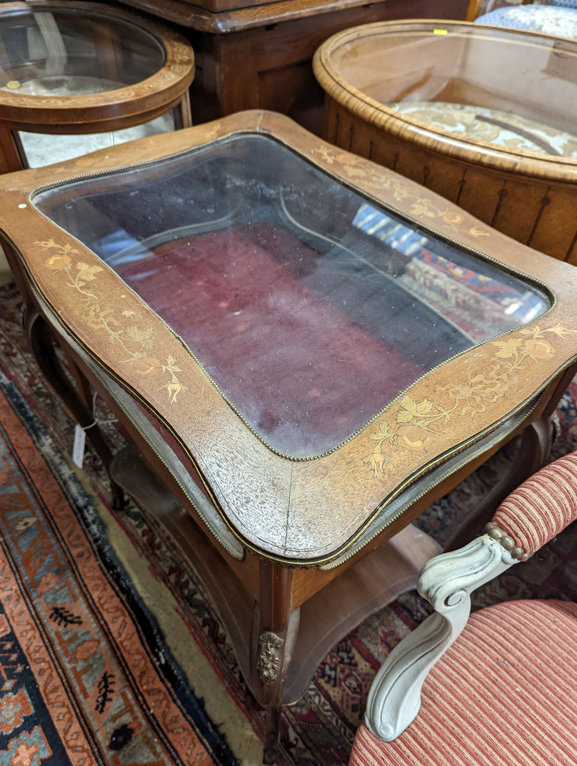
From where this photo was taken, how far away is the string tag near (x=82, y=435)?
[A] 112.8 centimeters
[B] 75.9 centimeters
[A] 112.8 centimeters
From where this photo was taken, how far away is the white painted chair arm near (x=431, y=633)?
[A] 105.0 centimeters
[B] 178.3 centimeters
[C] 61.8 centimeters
[C] 61.8 centimeters
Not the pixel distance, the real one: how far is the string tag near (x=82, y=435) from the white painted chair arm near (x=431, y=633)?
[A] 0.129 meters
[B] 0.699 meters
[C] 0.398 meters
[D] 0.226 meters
[B] 0.699 meters
